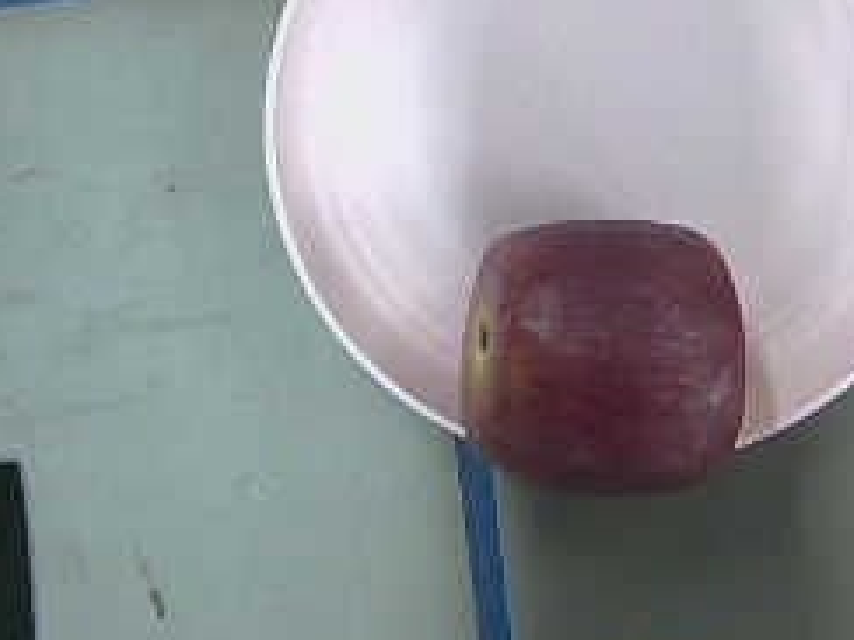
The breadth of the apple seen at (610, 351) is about 2.8 in.
